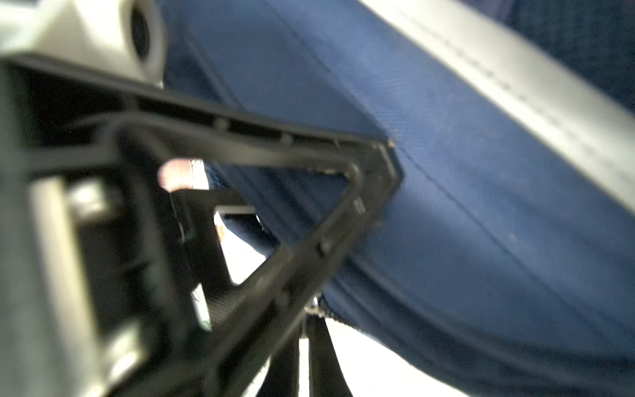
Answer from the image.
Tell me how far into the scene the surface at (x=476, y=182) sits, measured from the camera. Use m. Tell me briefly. About 0.054 metres from the camera.
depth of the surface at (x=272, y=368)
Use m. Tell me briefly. Approximately 0.064 metres.
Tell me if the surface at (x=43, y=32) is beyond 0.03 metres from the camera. yes
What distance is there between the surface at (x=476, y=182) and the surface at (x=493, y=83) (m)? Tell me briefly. Estimated: 0.022 metres.
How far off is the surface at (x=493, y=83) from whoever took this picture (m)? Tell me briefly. 0.052 metres or so.
